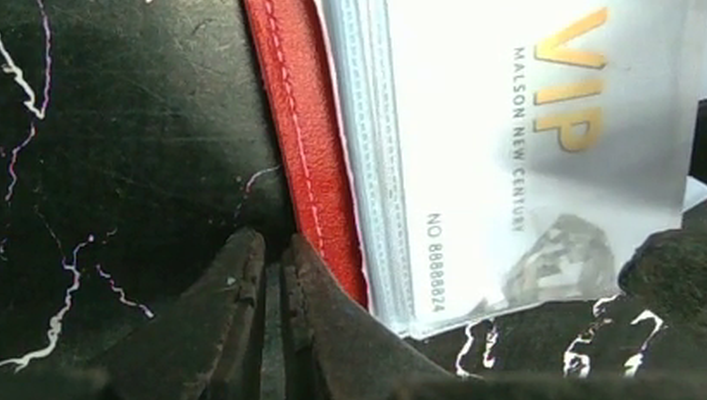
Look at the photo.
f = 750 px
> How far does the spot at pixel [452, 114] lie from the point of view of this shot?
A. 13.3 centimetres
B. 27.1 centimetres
A. 13.3 centimetres
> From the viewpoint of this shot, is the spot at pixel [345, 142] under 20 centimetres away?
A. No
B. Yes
B. Yes
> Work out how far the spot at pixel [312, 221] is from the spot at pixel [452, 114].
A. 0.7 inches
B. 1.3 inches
B. 1.3 inches
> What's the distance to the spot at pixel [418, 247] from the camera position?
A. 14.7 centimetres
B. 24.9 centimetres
A. 14.7 centimetres
